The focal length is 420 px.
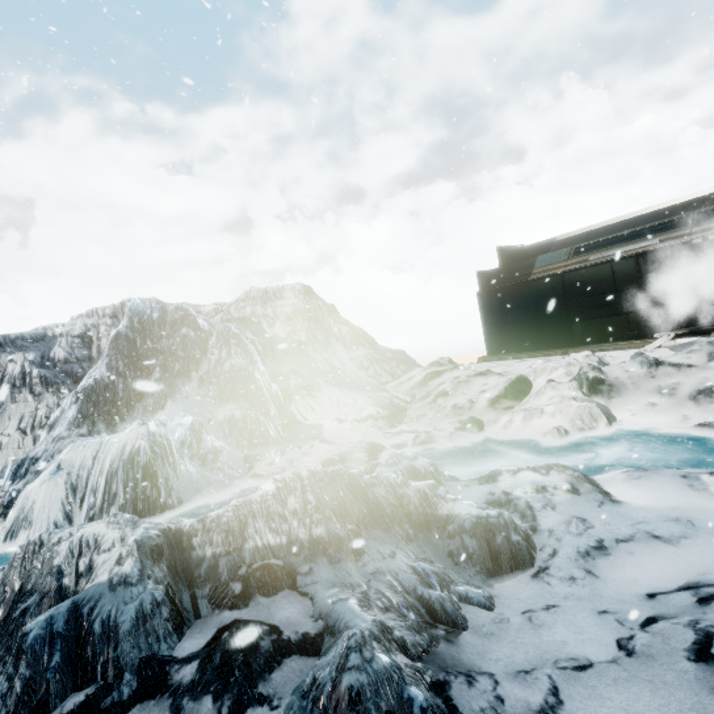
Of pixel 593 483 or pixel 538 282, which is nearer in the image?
pixel 593 483

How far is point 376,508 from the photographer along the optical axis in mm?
4287

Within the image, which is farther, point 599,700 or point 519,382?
point 519,382

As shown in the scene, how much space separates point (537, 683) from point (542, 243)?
61.0 feet

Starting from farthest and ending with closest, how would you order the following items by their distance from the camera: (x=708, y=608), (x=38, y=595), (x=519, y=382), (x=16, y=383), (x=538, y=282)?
1. (x=538, y=282)
2. (x=16, y=383)
3. (x=519, y=382)
4. (x=38, y=595)
5. (x=708, y=608)

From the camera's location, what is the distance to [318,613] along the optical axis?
2.93 metres

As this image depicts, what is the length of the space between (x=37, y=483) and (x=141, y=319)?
7661 millimetres

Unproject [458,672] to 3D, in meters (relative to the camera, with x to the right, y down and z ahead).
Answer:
(0.61, 1.91, 2.68)

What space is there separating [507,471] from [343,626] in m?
3.57

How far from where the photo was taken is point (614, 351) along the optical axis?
1319 cm

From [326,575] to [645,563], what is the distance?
281 centimetres

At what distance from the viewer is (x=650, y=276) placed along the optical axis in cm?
1287

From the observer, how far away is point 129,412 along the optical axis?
11399 mm

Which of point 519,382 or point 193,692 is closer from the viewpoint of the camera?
point 193,692

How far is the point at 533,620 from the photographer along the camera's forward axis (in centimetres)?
320

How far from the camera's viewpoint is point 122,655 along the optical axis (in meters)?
2.69

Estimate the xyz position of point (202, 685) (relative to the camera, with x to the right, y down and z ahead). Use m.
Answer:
(-0.90, 1.90, 2.52)

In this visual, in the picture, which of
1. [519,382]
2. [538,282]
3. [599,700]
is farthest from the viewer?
[538,282]

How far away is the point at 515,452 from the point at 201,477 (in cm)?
619

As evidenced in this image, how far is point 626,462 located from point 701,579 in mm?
3998

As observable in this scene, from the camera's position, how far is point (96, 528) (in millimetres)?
3702

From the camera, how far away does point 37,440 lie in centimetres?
1120

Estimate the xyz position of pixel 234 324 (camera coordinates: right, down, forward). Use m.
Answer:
(-4.81, -1.28, 16.19)
